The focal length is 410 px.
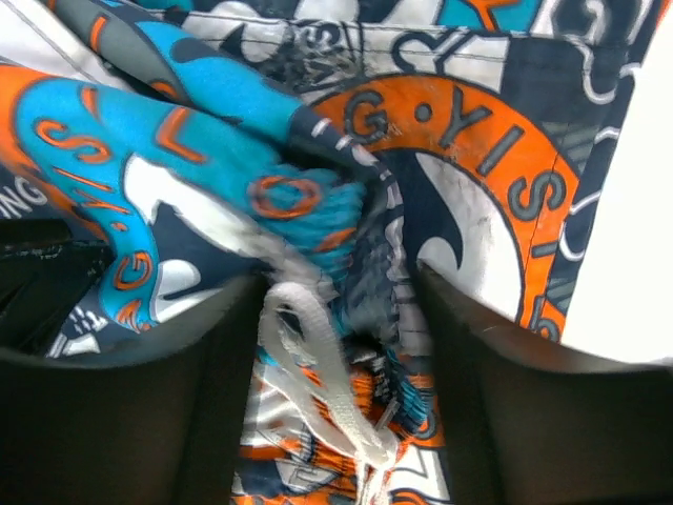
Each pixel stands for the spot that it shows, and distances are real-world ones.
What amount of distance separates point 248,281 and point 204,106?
0.197 ft

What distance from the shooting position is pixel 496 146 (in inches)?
6.68

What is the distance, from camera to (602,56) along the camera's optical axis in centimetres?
15.3

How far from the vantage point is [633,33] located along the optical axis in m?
0.15

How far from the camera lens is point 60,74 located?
150 millimetres

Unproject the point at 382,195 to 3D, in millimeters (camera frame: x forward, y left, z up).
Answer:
(139, -12, 17)

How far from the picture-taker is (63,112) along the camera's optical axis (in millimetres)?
131

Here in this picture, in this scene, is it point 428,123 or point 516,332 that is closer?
point 516,332

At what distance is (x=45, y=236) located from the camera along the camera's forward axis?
15.8 cm

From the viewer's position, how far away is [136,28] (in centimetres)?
14.1

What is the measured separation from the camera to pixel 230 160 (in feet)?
0.43

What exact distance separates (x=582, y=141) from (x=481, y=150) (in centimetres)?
3.7

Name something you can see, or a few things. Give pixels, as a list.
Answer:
- white drawstring [315,368]

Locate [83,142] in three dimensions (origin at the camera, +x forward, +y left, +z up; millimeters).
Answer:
(134, 86, 33)

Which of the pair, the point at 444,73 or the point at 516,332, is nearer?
the point at 516,332

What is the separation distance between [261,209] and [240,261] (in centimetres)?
1.9

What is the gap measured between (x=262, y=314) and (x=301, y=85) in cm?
10.4
